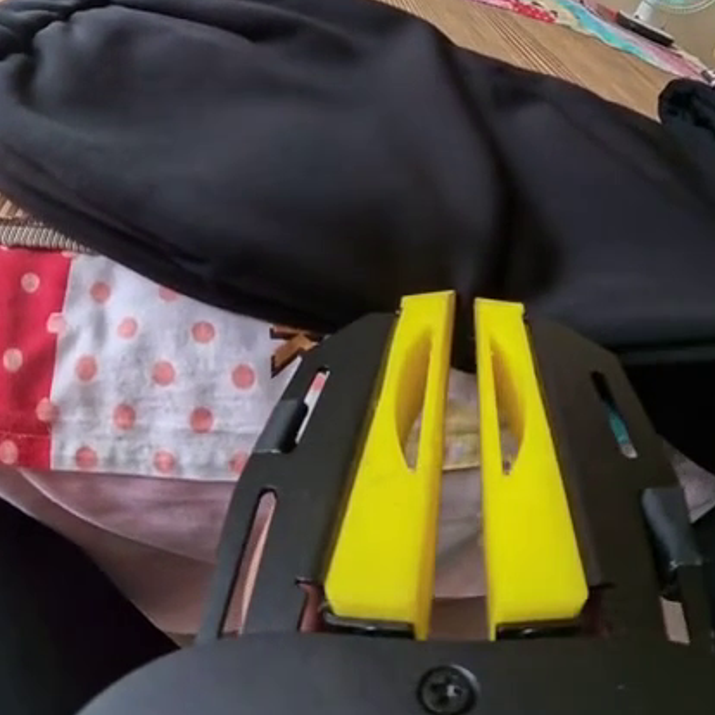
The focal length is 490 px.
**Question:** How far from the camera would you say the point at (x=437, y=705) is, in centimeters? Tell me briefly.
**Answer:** From where the picture was taken, the point at (x=437, y=705) is about 5 centimeters away.

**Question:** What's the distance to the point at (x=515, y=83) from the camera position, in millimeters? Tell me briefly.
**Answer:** The range from the camera to the point at (x=515, y=83) is 219 millimeters.

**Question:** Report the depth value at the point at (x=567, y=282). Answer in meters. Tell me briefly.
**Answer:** In this image, the depth of the point at (x=567, y=282) is roughly 0.16 meters.

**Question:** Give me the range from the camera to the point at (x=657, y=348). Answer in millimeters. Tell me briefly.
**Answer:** In this image, the depth of the point at (x=657, y=348) is roughly 146 millimeters.

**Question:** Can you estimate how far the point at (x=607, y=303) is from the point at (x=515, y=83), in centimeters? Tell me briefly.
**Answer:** The point at (x=607, y=303) lies at a distance from the point at (x=515, y=83) of about 14 centimeters.

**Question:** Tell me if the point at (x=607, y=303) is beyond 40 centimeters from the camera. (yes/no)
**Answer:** no

